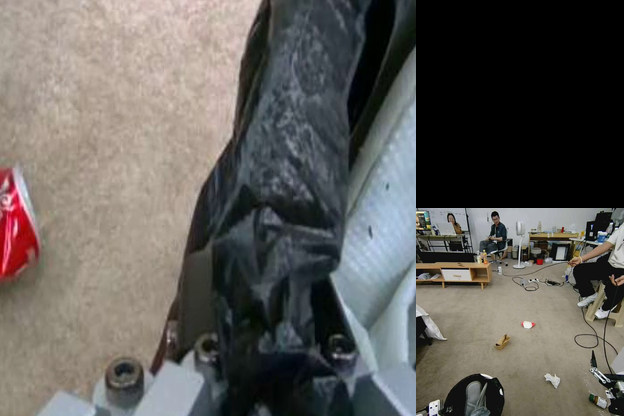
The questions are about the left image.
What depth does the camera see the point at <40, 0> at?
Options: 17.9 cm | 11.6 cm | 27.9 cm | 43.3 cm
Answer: 43.3 cm
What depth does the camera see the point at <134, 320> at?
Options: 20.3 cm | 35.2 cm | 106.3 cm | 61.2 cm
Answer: 35.2 cm
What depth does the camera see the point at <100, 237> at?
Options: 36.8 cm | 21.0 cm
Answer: 36.8 cm
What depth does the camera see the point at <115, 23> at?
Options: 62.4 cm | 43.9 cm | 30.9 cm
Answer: 43.9 cm
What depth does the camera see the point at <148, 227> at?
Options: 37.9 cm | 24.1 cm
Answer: 37.9 cm
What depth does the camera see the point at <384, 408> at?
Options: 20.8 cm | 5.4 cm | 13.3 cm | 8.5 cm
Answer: 8.5 cm
